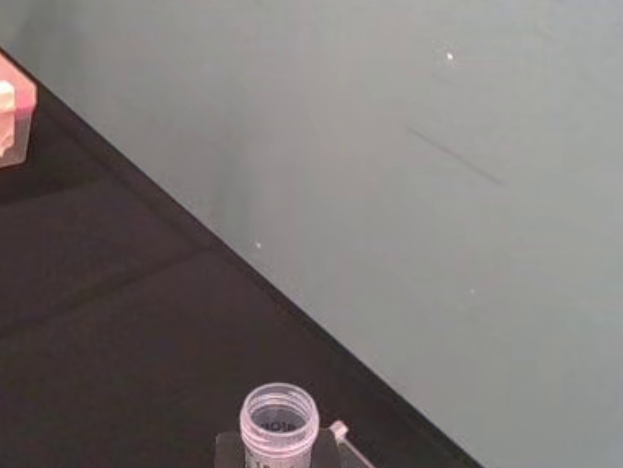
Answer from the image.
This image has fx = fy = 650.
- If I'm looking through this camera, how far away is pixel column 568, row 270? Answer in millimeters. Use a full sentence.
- The z-distance from the camera to pixel column 568, row 270 is 646 mm.
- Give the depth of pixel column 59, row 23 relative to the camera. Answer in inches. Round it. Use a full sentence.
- In this image, the depth of pixel column 59, row 23 is roughly 40 in.
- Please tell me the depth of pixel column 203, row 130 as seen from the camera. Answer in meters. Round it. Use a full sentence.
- The depth of pixel column 203, row 130 is 0.89 m.
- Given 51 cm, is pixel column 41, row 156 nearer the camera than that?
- yes
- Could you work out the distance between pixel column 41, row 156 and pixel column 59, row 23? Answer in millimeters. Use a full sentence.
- The real-world distance between pixel column 41, row 156 and pixel column 59, row 23 is approximately 721 mm.
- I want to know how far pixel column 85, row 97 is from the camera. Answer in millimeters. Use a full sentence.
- From the viewpoint of this photo, pixel column 85, row 97 is 1034 mm away.
